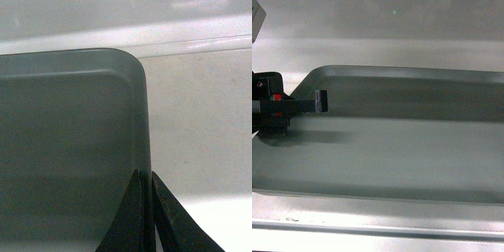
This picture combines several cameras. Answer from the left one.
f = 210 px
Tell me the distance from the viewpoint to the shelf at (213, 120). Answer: 23.5 cm
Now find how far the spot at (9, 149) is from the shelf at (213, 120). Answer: 20.2 cm
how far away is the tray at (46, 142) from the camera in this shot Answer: 12.6 cm
